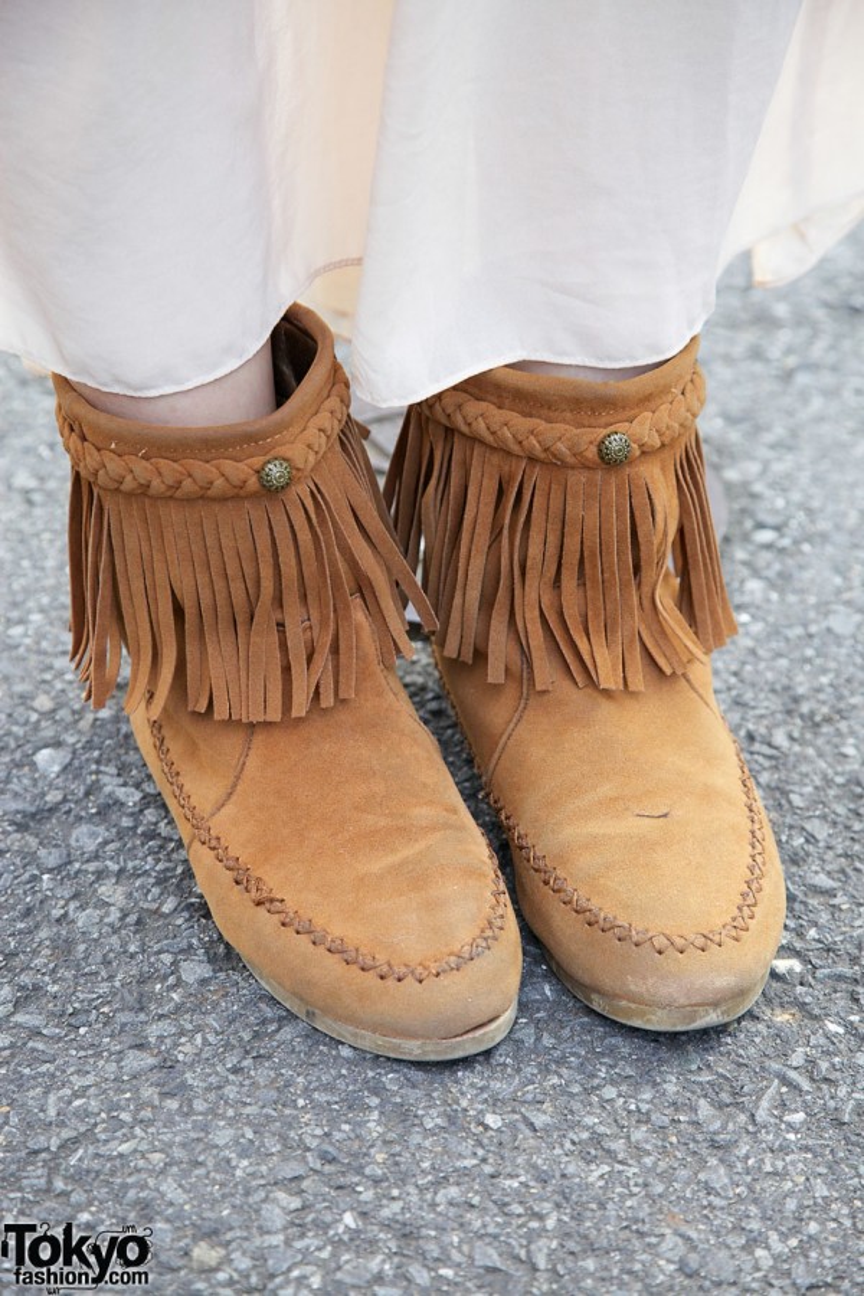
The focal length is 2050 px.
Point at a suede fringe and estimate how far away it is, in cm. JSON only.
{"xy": [236, 588], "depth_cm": 73.1}
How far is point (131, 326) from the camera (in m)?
0.66
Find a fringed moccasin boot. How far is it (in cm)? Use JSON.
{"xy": [291, 704], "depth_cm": 75.0}
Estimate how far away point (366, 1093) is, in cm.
71.4
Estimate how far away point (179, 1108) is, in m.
0.71
